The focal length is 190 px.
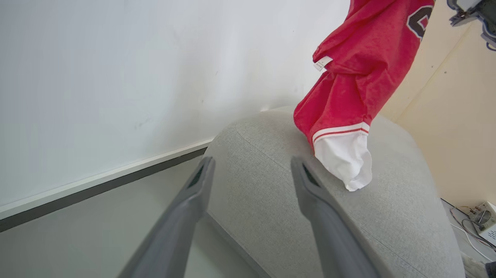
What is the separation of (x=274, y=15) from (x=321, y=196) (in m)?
0.74

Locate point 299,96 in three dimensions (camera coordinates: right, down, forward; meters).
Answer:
(0.352, -0.348, 1.298)

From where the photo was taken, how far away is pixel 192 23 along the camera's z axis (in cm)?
44.6

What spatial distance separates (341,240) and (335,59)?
319 mm

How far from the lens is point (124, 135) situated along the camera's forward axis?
0.48 m

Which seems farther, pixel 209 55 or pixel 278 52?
pixel 278 52

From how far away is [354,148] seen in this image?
1.023 ft

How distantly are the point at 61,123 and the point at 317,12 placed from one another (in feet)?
3.26

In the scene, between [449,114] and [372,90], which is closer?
[372,90]

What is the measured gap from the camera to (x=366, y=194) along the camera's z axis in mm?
342

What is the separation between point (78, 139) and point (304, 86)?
1.21 meters

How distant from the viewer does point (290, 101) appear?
1.24 meters

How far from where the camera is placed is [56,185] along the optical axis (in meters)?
0.42

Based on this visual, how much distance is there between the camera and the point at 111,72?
14.87 inches

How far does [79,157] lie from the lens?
426mm

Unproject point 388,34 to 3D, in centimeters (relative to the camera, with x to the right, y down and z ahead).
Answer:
(20.0, -16.1, 26.1)

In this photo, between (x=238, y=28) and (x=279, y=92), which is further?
(x=279, y=92)
